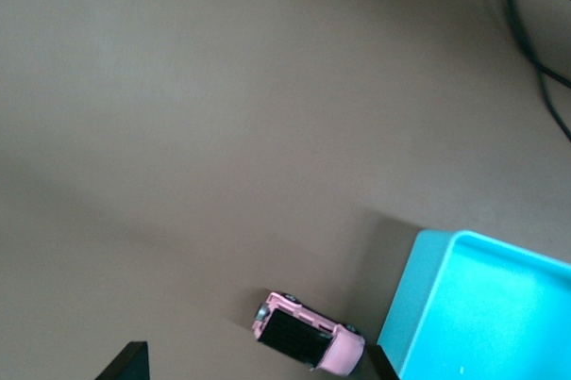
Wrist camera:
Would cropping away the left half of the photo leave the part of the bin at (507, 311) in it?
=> yes
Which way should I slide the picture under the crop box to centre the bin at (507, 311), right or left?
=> left
